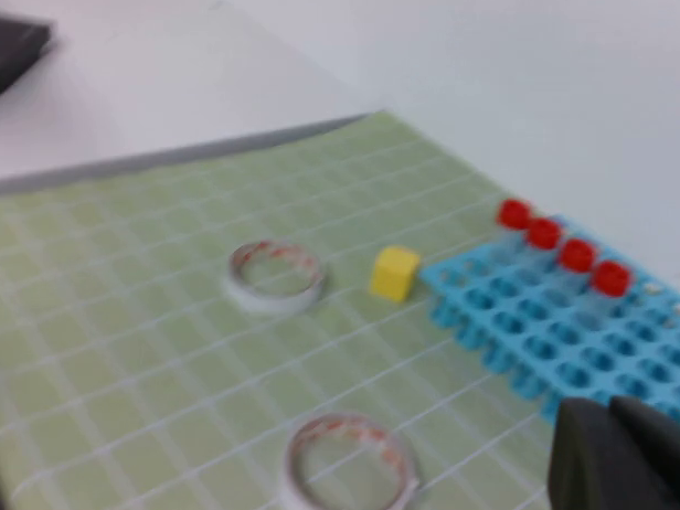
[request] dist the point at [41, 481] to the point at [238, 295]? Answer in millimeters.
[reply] 214 millimeters
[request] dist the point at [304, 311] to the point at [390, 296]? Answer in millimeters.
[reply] 84 millimeters
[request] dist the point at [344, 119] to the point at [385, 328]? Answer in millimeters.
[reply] 381 millimeters
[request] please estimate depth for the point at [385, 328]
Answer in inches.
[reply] 23.0 inches
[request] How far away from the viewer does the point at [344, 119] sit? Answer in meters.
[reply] 0.876 meters
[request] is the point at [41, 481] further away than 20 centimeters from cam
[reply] yes
